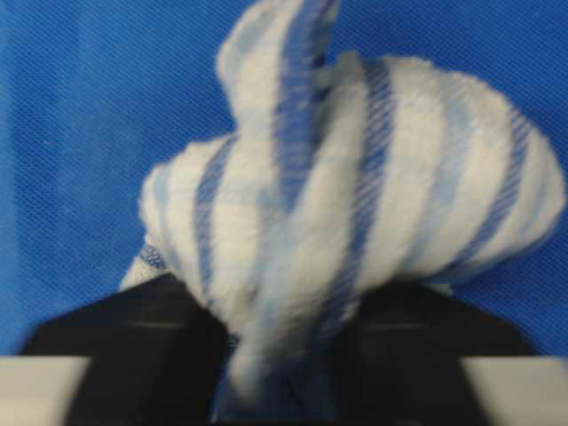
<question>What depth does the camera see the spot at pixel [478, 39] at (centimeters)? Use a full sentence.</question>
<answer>From the viewpoint of this photo, the spot at pixel [478, 39] is 17.2 cm away.</answer>
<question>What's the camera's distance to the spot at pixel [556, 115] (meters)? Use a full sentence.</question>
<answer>The estimated depth of the spot at pixel [556, 115] from the camera is 0.171 m.</answer>
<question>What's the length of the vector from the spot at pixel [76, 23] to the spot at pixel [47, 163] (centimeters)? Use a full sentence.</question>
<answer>In the real scene, the spot at pixel [76, 23] and the spot at pixel [47, 163] are separated by 4.4 cm, point to point.</answer>
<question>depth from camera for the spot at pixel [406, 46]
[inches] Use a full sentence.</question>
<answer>From where the picture was taken, the spot at pixel [406, 46] is about 6.8 in away.</answer>
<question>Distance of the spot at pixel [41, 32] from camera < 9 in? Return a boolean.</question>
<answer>true</answer>
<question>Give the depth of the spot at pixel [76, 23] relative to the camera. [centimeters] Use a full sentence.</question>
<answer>The z-distance from the camera to the spot at pixel [76, 23] is 17.6 cm.</answer>
